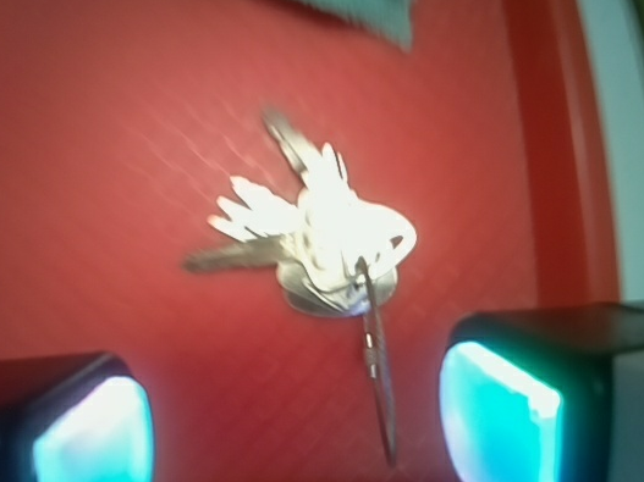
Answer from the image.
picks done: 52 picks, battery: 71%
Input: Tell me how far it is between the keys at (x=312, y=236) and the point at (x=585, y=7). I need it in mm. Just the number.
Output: 133
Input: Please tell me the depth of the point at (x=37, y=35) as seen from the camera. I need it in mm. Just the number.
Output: 120
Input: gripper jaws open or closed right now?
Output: open
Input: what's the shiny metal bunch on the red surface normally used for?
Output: Locking and unlocking things like doors.
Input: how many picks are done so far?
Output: 52 picks
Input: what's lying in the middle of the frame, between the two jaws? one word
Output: keys
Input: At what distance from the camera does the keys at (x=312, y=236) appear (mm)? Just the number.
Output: 124
